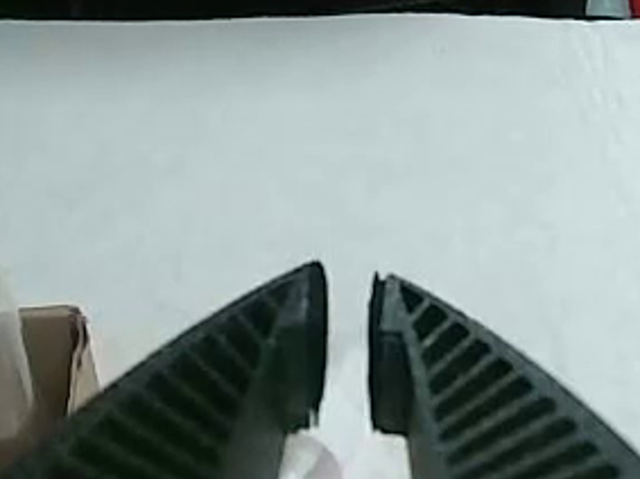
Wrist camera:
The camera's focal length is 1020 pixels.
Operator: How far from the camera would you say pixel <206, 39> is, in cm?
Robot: 46.8 centimeters
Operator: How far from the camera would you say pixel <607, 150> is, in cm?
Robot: 38.7 centimeters
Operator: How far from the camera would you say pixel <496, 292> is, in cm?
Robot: 32.8 centimeters
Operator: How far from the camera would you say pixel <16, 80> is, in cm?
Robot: 44.8 centimeters
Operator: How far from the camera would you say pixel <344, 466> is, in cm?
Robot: 27.7 centimeters
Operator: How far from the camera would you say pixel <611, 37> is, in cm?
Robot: 45.2 centimeters
